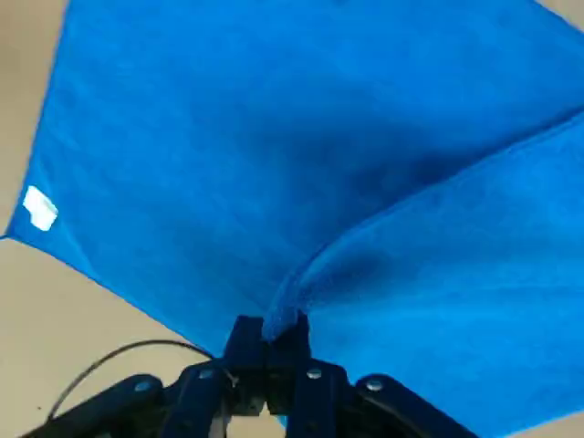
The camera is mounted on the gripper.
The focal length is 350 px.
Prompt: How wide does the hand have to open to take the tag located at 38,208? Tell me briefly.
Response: Approximately 3.1 centimetres.

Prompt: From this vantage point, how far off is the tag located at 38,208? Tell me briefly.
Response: About 29.9 centimetres from the camera.

